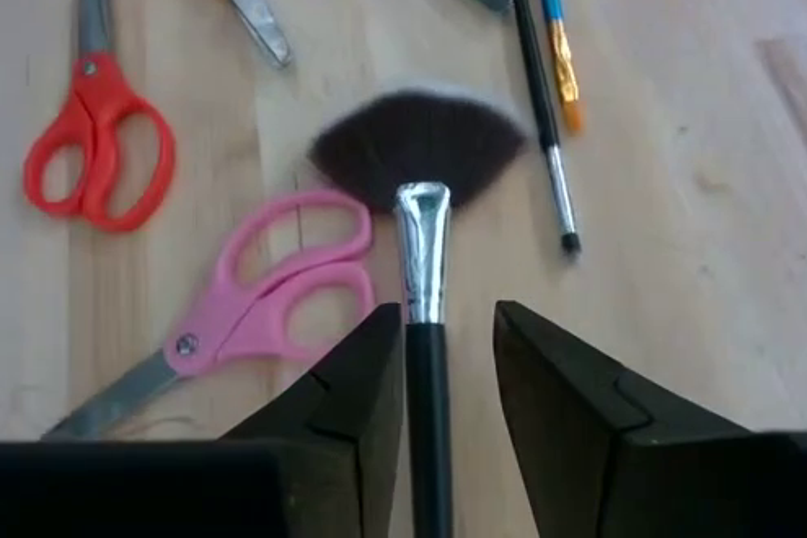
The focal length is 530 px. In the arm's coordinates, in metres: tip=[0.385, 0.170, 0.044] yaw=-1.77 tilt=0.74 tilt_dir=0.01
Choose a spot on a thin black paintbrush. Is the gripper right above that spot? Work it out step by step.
Thin black paintbrush: pixel (520, 2)
Where the gripper would land: (477, 369)
Gap right in the picture ≈ 0.022 m
Gap up in the picture ≈ 0.132 m
Picture right, in the arm's axes = (cos(yaw), sin(yaw)) = (cos(-1.77), sin(-1.77)) = (-0.198, -0.980)
Picture up, in the arm's axes = (-sin(yaw), cos(yaw)) = (0.980, -0.198)
Move = gap right × picture right + gap up × picture up = 0.022 × (-0.198, -0.980) + 0.132 × (0.980, -0.198) = (0.125, -0.048) m
Target = tip + move = (0.385, 0.170) + (0.125, -0.048) = (0.510, 0.122) m
Distance to move = √(0.125² + (-0.048)²) = 0.134 m
Lined up (within 0.02 m)? 0.134 ≥ 0.02, so no
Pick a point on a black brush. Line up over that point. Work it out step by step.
Black brush: pixel (419, 149)
Where the gripper would land: (477, 369)
Gap right in the picture ≈ -0.015 m
Gap up in the picture ≈ 0.070 m
Picture right, in the arm's axes = (cos(yaw), sin(yaw)) = (cos(-1.77), sin(-1.77)) = (-0.198, -0.980)
Picture up, in the arm's axes = (-sin(yaw), cos(yaw)) = (0.980, -0.198)
Move = gap right × picture right + gap up × picture up = -0.015 × (-0.198, -0.980) + 0.070 × (0.980, -0.198) = (0.072, 0.001) m
Target = tip + move = (0.385, 0.170) + (0.072, 0.001) = (0.457, 0.171) m
Distance to move = √(0.072² + 0.001²) = 0.072 m
Lined up before the move (within 0.02 m)? 0.072 ≥ 0.02, so no
